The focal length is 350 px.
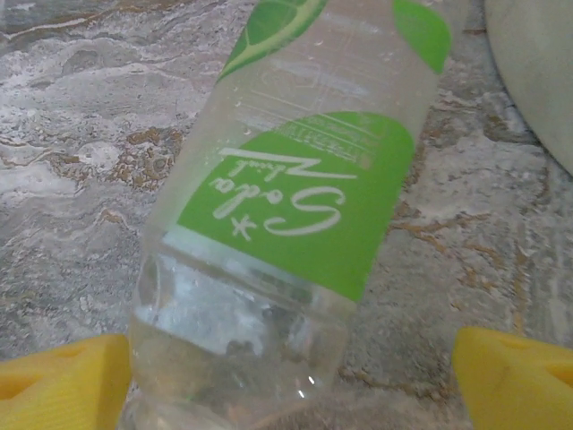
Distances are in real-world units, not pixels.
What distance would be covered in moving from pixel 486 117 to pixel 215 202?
0.390ft

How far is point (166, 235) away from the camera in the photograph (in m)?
0.08

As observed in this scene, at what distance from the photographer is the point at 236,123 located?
0.08 metres

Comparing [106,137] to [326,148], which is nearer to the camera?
[326,148]

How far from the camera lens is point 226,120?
0.257 feet

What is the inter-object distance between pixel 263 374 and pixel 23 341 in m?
0.11

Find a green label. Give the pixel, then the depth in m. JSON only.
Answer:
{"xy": [295, 197], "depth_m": 0.074}

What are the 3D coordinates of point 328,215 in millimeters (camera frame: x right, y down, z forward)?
(8, 0, 74)

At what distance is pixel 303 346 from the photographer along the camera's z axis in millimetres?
68

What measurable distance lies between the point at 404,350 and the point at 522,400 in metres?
0.05

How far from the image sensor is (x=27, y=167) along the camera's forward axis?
14.2cm

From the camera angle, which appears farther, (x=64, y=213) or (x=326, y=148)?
(x=64, y=213)

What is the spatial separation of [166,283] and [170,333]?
0.01 meters

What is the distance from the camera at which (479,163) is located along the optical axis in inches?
5.25

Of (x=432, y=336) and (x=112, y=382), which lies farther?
(x=432, y=336)

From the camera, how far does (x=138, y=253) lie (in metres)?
0.13

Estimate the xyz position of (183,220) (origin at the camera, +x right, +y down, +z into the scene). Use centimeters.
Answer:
(-2.2, 0.1, 7.5)

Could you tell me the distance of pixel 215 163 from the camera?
0.08 metres
